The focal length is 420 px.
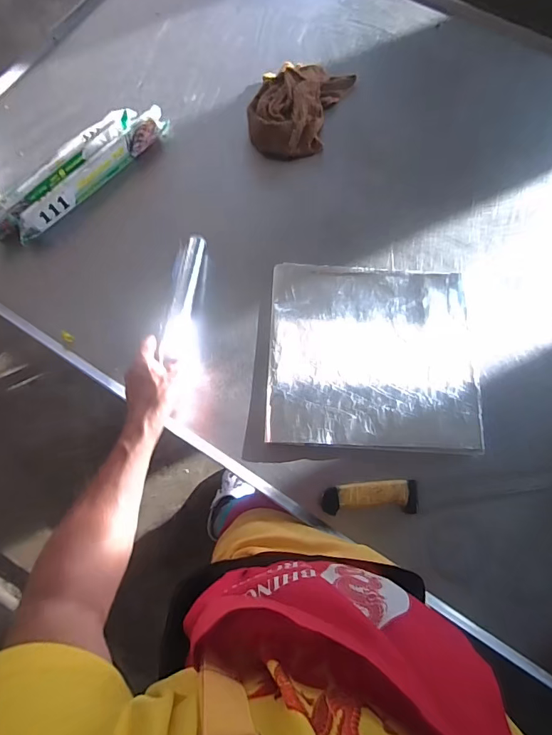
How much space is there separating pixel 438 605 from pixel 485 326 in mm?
442

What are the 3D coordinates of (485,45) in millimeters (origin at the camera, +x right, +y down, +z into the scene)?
(432, -664, 874)

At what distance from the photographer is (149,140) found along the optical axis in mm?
817

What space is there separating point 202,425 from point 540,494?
55.6 centimetres

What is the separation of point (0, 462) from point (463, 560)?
1477 mm

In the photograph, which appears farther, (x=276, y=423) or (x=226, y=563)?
(x=276, y=423)

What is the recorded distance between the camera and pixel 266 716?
21.9 cm

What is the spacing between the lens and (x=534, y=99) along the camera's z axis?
2.736ft

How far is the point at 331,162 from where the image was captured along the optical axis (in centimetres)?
82.4

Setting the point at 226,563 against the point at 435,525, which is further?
the point at 435,525

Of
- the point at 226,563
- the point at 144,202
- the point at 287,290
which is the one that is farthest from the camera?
the point at 144,202

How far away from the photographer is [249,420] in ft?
2.23

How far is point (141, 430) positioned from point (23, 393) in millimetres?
1256

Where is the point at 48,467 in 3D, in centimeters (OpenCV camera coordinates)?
(-78.6, 34.8, 146.6)

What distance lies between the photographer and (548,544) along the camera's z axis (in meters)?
0.68

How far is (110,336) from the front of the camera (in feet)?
2.70

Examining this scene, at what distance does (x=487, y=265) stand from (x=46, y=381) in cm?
145.3

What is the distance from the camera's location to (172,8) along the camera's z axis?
0.92m

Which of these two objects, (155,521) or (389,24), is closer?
(389,24)

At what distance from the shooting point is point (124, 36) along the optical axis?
0.91 m

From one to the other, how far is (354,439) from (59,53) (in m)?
1.00

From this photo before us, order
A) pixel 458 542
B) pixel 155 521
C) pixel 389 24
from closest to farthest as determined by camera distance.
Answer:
pixel 458 542
pixel 389 24
pixel 155 521

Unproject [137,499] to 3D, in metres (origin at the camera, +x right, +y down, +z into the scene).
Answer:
(-0.161, 0.153, 0.490)
